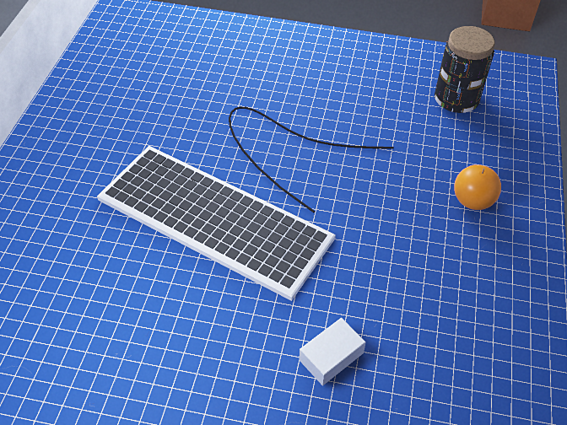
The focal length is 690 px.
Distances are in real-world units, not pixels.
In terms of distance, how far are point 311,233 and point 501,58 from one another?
58.4 centimetres

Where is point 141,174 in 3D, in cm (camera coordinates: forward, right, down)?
(111.9, -22.9, -6.2)

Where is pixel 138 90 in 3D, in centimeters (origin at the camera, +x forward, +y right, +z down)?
(126.9, -26.4, -22.3)

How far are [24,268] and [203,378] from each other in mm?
325

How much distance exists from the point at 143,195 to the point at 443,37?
73.69 inches

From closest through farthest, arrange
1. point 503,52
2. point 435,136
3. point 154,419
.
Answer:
point 154,419 < point 435,136 < point 503,52

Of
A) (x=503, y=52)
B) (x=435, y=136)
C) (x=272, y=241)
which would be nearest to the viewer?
(x=272, y=241)

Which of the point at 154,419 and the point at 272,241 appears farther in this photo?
the point at 272,241

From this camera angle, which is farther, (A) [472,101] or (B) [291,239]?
(A) [472,101]

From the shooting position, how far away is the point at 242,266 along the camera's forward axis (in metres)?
1.01

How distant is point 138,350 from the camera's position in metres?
0.94

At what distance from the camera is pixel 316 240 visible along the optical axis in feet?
3.41

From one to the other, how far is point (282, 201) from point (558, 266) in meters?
0.43

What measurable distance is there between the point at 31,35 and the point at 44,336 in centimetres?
55.5

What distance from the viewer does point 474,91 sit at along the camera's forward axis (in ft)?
3.91

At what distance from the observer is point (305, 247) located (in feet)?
3.39

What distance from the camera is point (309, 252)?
102.3cm

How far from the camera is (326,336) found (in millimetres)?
917

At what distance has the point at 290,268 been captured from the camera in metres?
1.00

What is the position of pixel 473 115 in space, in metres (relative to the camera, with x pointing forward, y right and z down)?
(1.232, 0.343, -0.174)

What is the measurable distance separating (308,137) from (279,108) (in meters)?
0.09

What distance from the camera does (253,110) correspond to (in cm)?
123.4

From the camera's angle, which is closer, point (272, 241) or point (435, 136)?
point (272, 241)
